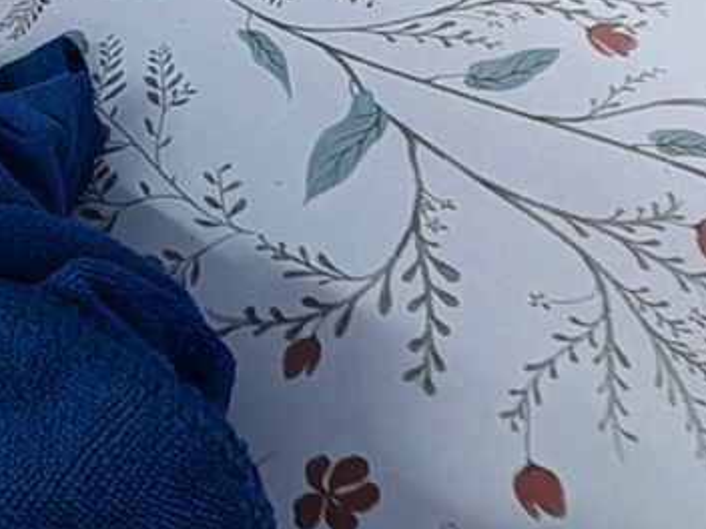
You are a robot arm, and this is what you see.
farther item, the spot at pixel (x=255, y=175) vs the spot at pixel (x=127, y=499) = spot at pixel (x=255, y=175)
camera-nearest of the spot at pixel (x=57, y=323) and the spot at pixel (x=660, y=163) = spot at pixel (x=57, y=323)
camera range to the spot at pixel (x=696, y=411) (cm) = 13
more distant of the spot at pixel (x=9, y=485) / the spot at pixel (x=187, y=187) = spot at pixel (x=187, y=187)
spatial distance the spot at pixel (x=660, y=163) to the spot at pixel (x=255, y=175) (cm) = 10
